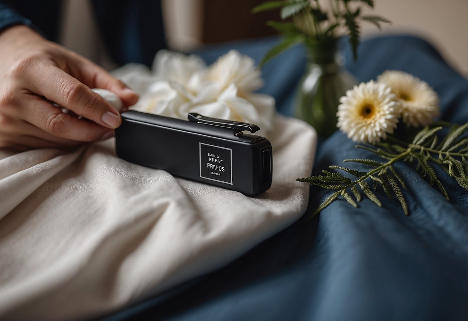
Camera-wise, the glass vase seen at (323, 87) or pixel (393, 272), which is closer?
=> It's pixel (393, 272).
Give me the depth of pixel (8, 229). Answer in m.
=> Close to 0.414 m.
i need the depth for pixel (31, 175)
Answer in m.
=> Depth: 0.445 m.
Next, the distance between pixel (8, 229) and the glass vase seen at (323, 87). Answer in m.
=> Approximately 0.379 m.
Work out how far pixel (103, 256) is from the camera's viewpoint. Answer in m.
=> Pixel (103, 256) sits about 0.381 m away.
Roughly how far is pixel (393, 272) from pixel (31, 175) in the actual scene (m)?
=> Approximately 0.312 m.
